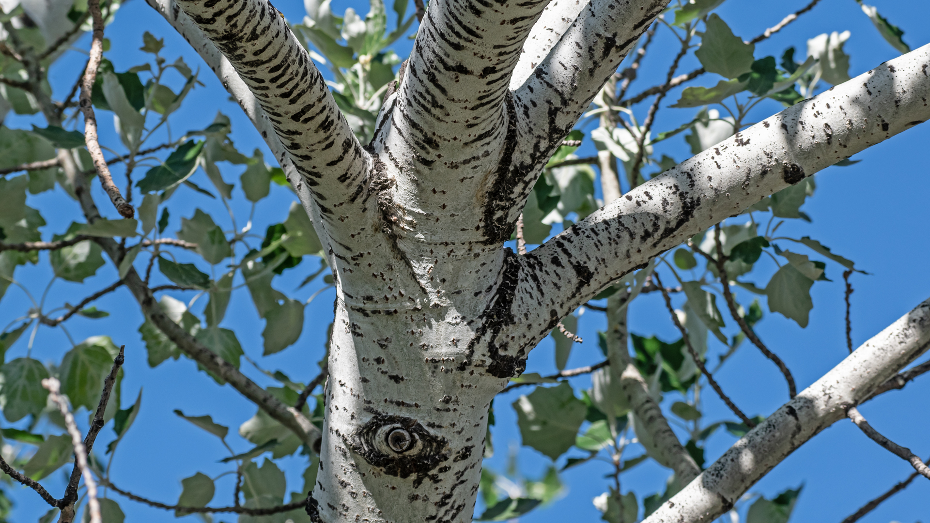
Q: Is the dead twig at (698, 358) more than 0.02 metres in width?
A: No.
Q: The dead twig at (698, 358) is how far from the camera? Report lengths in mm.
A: Approximately 1063 millimetres.
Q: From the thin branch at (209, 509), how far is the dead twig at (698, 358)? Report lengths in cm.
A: Approximately 58.4 centimetres.
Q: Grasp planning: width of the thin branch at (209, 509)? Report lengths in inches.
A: Approximately 0.3 inches.
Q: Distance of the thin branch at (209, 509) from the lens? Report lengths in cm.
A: Approximately 104.4 centimetres.
